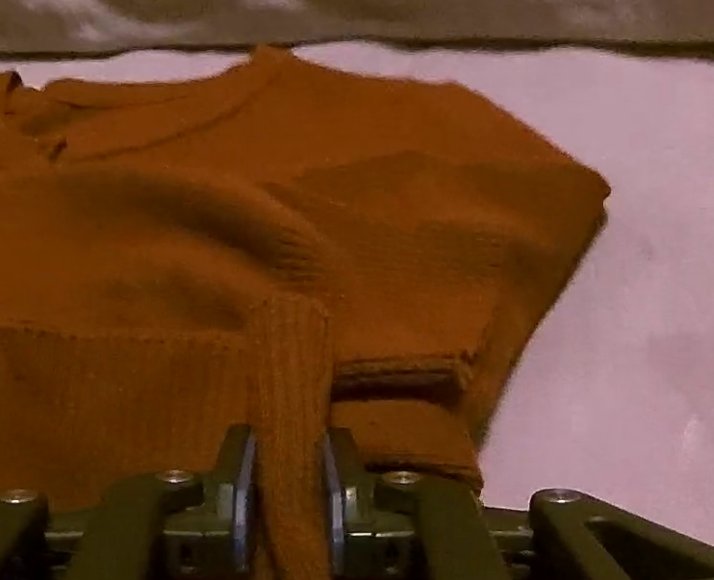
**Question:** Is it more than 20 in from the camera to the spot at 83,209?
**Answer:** no

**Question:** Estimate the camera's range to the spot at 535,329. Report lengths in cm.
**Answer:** It's roughly 22.9 cm from the lens.

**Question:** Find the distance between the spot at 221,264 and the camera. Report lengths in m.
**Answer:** Roughly 0.230 m from the viewpoint.

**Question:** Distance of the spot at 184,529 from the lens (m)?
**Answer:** 0.089 m, roughly.

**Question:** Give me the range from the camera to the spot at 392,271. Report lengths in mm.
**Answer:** Roughly 215 mm from the viewpoint.

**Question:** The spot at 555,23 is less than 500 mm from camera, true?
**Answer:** yes

